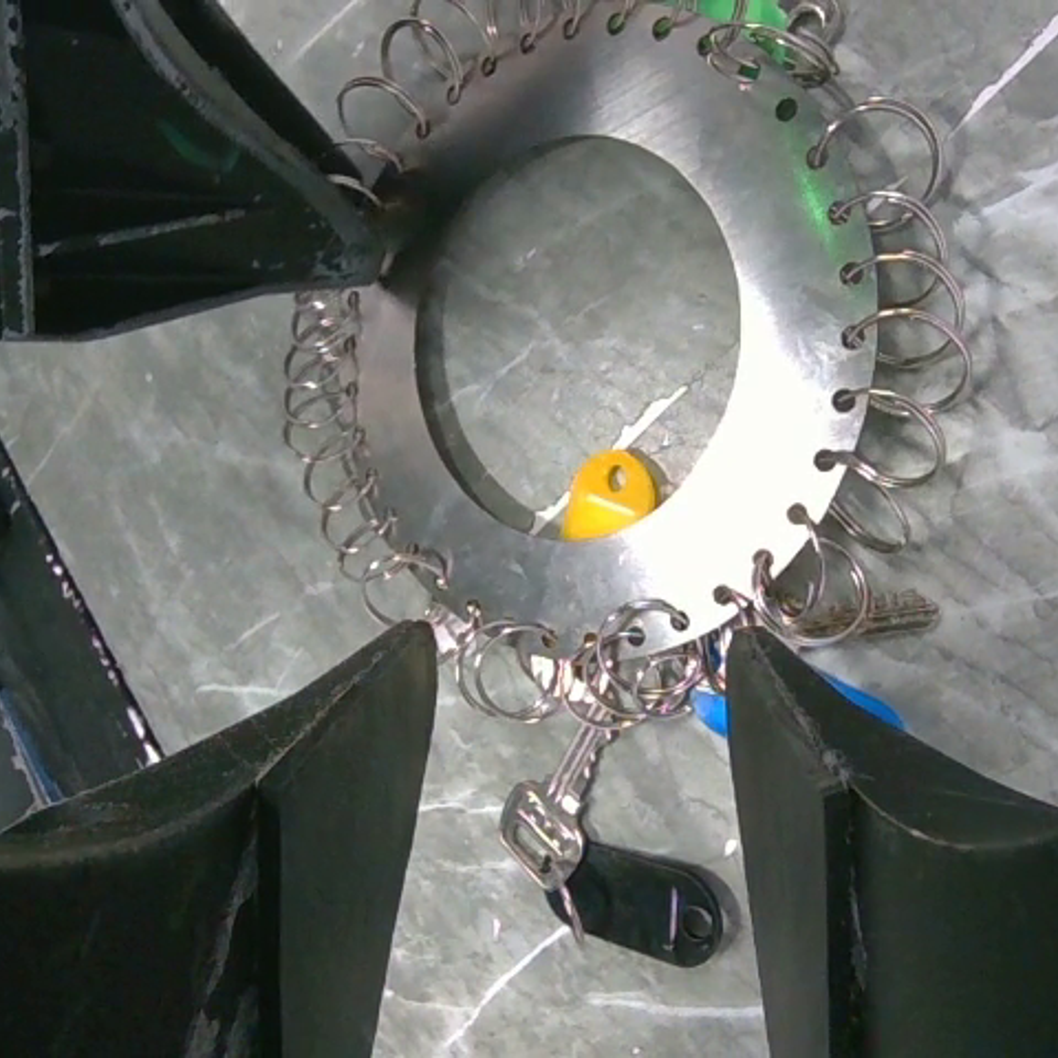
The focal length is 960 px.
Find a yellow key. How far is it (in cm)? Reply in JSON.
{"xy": [616, 486], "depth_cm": 21.3}
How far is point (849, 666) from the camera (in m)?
0.19
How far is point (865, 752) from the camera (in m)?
0.09
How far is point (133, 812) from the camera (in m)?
0.08
